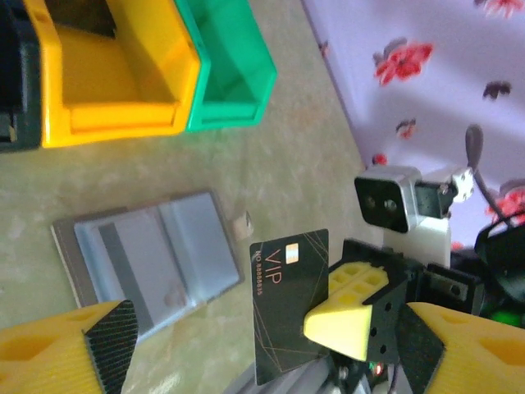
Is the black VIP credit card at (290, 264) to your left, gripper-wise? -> No.
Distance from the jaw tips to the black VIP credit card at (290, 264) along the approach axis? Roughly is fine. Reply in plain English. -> The fingertips would draw even with the black VIP credit card at (290, 264) after a forward move of 7 cm.
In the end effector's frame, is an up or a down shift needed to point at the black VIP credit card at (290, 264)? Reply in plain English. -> For pointing at the black VIP credit card at (290, 264), the required vertical shift in the gripper's frame is down.
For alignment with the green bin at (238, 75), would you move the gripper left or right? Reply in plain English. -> The lateral correction needed for the green bin at (238, 75) is to the left.
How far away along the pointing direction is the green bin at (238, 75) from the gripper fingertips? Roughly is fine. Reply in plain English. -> The forward distance from the fingertips along the gripper's pointing direction to the green bin at (238, 75) is 33 cm.
